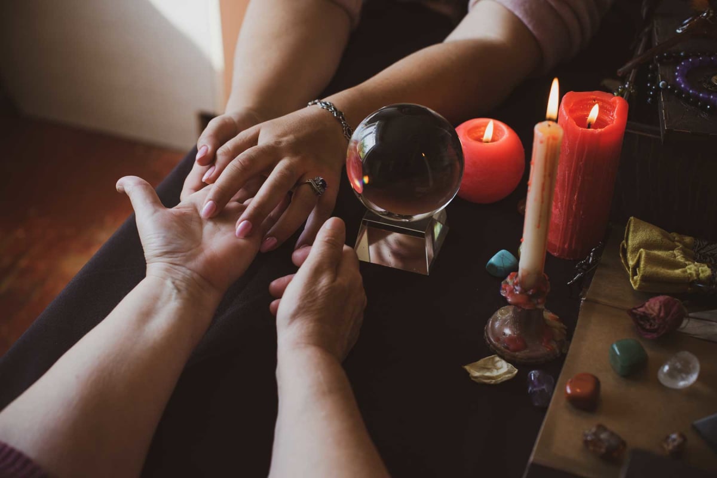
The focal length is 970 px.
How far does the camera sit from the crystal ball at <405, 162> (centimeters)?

73.2 cm.

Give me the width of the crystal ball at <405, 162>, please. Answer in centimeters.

9.1 cm.

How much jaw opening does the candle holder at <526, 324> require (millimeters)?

56 mm.

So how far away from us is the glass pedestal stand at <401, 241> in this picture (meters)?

0.818 m.

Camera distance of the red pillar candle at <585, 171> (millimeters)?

748 mm.

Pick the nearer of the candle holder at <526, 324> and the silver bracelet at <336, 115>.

The candle holder.

